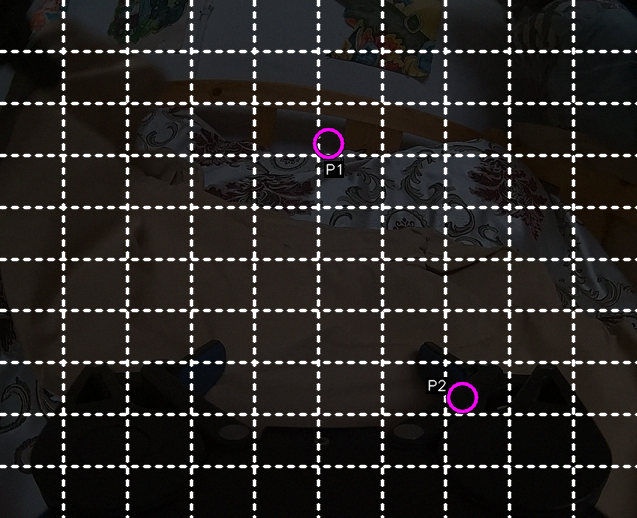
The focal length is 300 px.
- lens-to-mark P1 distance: 23.3 inches
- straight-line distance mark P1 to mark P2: 24.1 inches
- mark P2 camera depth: 2.7 inches
